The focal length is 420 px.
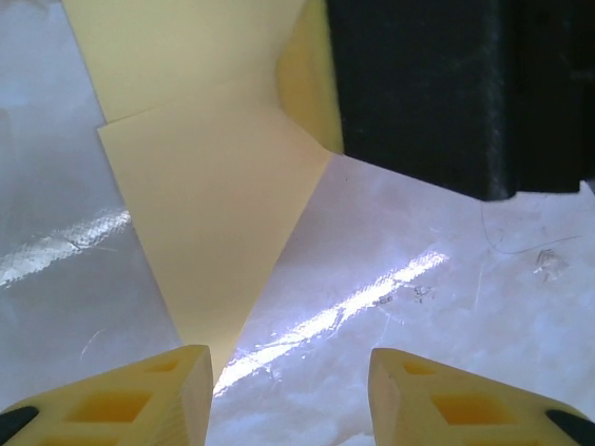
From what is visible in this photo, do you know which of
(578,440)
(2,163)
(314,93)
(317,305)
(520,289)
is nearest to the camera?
(578,440)

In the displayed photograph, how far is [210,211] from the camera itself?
0.463ft

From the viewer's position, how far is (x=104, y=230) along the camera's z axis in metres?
0.132

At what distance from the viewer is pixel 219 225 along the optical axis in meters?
0.142

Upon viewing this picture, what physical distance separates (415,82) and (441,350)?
0.129 m

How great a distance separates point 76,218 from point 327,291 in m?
0.089

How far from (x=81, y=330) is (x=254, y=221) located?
6.7 cm

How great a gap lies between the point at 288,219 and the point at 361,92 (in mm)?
73

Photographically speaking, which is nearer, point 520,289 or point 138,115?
point 138,115

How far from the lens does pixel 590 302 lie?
7.50 inches

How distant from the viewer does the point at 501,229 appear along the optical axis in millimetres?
174

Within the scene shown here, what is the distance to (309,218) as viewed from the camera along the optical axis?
0.495 ft

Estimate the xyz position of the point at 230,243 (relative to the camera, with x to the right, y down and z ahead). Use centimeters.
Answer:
(-2.3, 0.7, 14.4)

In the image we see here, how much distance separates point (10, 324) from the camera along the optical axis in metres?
0.127

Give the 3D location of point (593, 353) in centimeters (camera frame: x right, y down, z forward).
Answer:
(13.7, 6.0, 19.4)

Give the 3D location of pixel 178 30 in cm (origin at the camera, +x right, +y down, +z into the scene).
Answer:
(-3.9, -6.3, 13.3)

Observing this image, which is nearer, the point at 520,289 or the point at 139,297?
the point at 139,297

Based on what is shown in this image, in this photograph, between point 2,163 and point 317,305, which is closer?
point 2,163

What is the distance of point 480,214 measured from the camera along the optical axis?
170 mm

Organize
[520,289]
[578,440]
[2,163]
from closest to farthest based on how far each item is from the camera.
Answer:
[578,440] < [2,163] < [520,289]

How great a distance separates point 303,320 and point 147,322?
0.055 metres

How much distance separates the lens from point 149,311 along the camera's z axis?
0.138m
